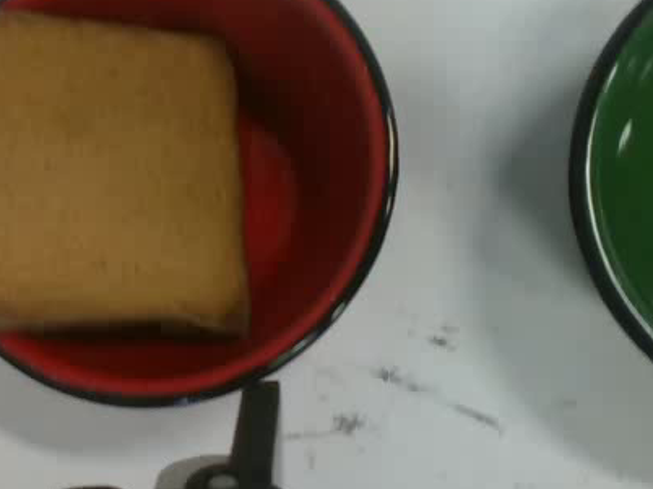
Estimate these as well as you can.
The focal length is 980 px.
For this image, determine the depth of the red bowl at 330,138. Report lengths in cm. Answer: approximately 33.7 centimetres
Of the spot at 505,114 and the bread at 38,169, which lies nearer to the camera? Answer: the bread at 38,169
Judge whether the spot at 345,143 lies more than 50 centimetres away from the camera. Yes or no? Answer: no
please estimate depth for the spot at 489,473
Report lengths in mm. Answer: approximately 358 millimetres
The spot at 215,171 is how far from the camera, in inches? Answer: approximately 12.7 inches
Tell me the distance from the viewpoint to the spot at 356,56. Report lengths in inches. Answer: approximately 12.0 inches
